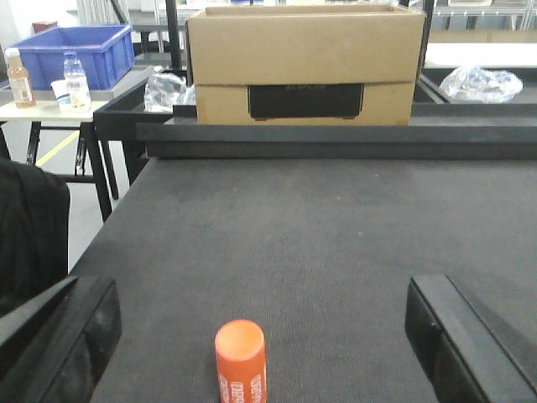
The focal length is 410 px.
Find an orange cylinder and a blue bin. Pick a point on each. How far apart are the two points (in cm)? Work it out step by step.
Orange cylinder: pixel (239, 340), depth ≈ 36.1 cm
Blue bin: pixel (103, 46), depth ≈ 155.2 cm
Offset across the image ≈ 86.0 cm
Depth offset = 155.2 - 36.1 = 119.1 cm
Distance = sqrt(offset across the image^2 + depth offset^2) = sqrt(86.0^2 + 119.1^2) = 146.9 cm
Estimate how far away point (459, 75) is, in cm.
170.5
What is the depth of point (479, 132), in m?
0.874
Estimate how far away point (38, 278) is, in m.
0.621
